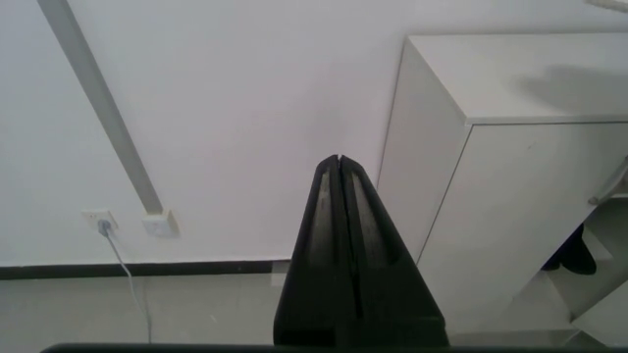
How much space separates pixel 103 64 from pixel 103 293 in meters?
0.843

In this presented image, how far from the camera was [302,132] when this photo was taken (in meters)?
0.757

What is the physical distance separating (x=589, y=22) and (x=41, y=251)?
1.583m

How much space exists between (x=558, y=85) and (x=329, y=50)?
0.381m

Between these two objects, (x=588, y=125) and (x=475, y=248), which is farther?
(x=475, y=248)

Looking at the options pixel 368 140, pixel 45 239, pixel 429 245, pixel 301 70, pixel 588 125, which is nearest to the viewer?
pixel 588 125

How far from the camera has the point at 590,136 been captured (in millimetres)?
401

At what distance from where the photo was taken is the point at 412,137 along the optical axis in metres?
0.579

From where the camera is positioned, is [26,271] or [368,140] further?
[26,271]

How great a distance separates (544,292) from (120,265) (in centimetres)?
137.8

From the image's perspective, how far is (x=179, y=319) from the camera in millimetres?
1055

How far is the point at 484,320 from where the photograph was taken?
0.857 metres

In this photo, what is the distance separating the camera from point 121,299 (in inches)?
43.08

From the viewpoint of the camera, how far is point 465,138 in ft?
1.308

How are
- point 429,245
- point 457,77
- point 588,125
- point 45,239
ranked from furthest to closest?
point 45,239 > point 429,245 > point 457,77 > point 588,125

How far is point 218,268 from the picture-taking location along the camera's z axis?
3.701ft

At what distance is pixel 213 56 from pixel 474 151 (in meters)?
0.500

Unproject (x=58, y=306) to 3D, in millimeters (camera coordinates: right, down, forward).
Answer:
(-862, 422, 1076)

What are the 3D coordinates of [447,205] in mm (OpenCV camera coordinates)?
(196, 35, 471)

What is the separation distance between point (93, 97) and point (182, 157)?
218 mm

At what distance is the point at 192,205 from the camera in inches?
36.02

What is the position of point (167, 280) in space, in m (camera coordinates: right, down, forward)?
(-0.522, 0.355, 1.141)

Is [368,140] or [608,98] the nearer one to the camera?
[608,98]
